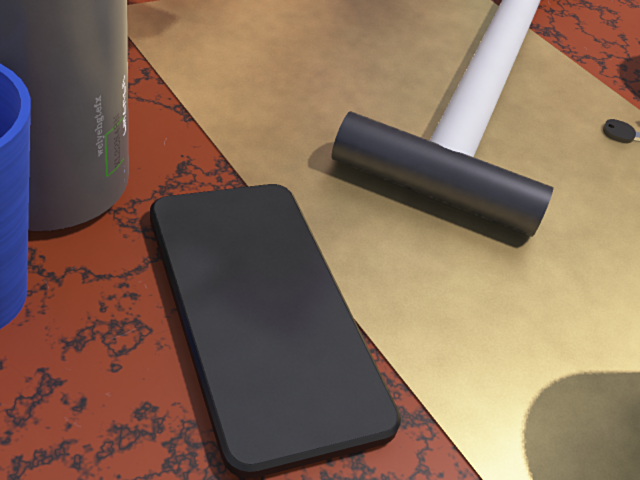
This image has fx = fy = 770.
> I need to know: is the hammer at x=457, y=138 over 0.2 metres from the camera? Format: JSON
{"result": true}
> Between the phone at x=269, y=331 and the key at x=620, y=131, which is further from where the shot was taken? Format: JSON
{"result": "key"}
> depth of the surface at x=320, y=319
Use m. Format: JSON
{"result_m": 0.318}
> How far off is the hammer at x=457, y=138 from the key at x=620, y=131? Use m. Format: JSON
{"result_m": 0.135}
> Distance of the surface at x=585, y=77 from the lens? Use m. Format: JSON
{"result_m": 0.516}
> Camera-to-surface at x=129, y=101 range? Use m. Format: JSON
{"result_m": 0.416}
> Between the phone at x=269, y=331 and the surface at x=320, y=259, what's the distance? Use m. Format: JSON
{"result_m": 0.048}
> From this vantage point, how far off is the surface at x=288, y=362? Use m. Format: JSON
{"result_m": 0.300}
